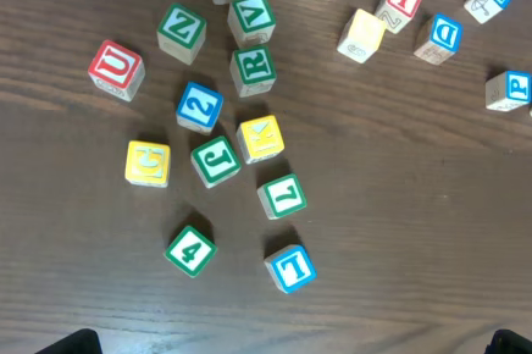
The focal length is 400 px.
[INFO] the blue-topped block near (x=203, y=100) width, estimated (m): 0.03
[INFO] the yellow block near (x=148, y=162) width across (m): 0.03
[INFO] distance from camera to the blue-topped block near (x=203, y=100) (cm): 31
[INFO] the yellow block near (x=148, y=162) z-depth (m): 0.30
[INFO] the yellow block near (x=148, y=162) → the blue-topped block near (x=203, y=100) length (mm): 66
